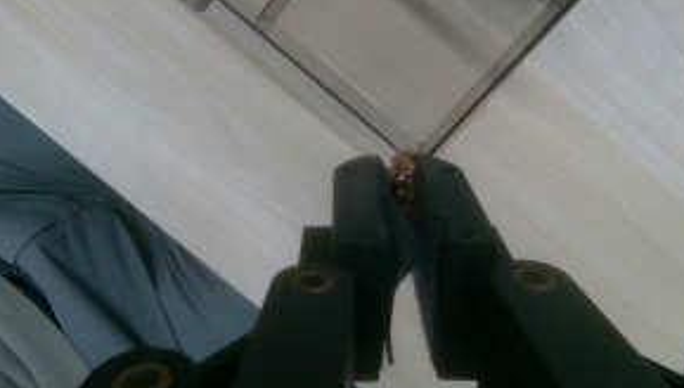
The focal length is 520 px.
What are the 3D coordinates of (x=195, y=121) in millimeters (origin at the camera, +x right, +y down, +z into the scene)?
(-77, -38, 271)

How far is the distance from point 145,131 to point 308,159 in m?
0.090

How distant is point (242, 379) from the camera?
2.17 inches

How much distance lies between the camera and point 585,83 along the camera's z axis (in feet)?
0.791

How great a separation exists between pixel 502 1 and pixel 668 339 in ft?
0.643

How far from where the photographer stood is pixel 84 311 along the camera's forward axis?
1.125ft

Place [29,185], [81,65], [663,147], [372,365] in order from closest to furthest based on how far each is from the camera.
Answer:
[372,365] < [663,147] < [81,65] < [29,185]

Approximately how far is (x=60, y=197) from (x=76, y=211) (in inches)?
0.78

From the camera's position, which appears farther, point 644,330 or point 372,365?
point 644,330

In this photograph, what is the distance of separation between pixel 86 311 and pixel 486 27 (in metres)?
0.302

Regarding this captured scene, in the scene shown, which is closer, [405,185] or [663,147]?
[405,185]

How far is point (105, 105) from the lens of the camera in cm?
27.4

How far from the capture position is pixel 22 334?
13.22 inches

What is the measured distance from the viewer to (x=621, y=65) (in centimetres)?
23.7

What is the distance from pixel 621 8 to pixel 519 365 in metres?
0.226

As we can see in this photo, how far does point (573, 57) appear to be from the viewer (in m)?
0.238

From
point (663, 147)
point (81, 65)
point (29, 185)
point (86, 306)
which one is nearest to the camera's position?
point (663, 147)

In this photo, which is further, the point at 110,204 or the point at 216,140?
the point at 110,204

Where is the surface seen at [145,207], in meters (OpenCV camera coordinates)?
(-0.109, 0.007, 0.287)

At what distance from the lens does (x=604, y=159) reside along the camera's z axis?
0.820 feet

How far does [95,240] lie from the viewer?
36.1cm

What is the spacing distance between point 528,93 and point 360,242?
196 mm

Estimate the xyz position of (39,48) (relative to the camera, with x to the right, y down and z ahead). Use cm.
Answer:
(-16.2, -7.8, 27.0)
